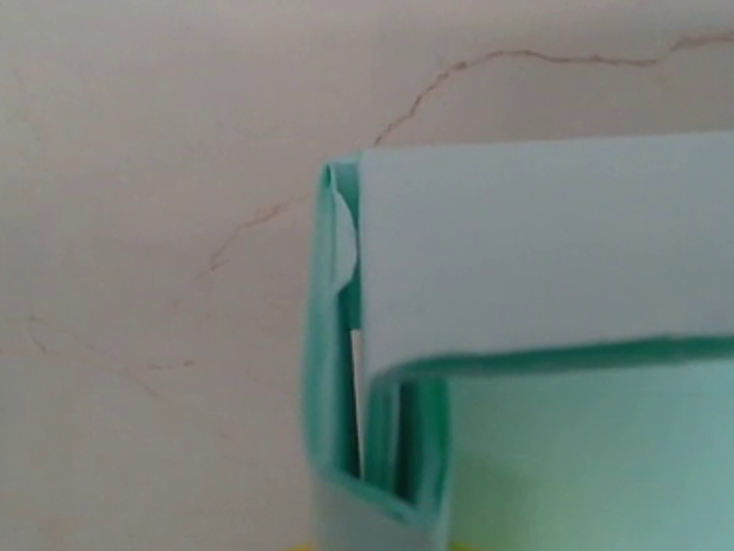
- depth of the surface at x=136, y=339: 14.3 cm
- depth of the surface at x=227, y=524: 13.2 cm
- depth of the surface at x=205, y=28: 16.3 cm
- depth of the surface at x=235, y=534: 13.2 cm
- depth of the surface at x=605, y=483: 12.2 cm
